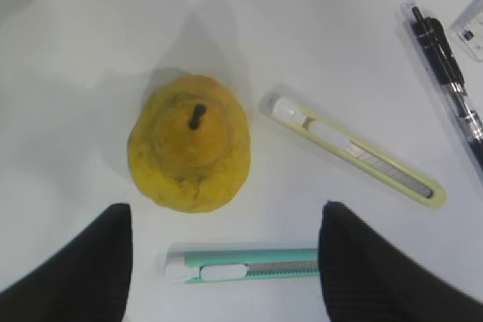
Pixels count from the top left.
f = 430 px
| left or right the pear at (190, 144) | left |
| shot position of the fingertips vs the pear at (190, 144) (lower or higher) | lower |
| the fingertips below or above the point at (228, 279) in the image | above |
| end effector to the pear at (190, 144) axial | 6.5cm |
